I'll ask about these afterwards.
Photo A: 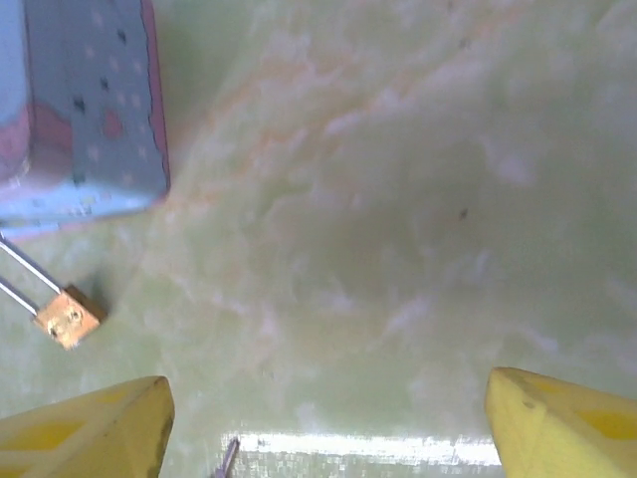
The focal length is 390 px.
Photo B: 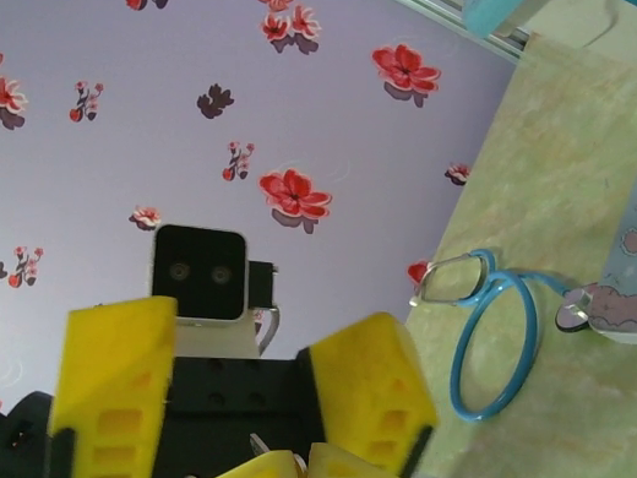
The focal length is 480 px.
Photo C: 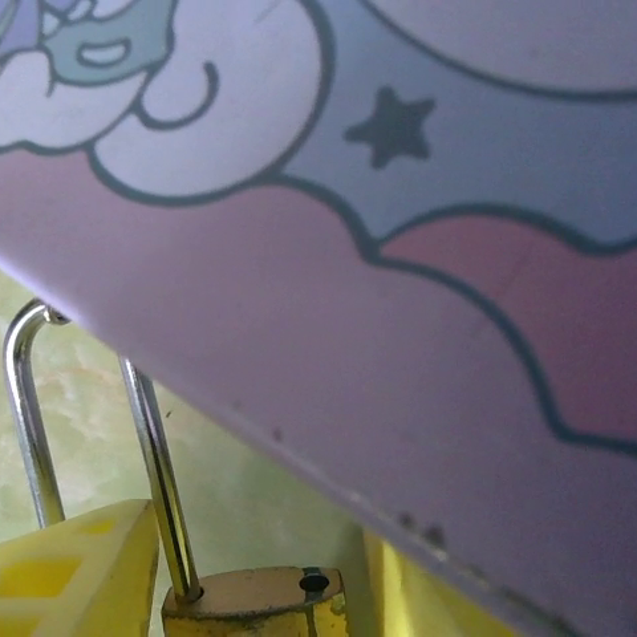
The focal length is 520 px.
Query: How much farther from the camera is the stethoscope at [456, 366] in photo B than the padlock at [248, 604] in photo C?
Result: 41.3 centimetres
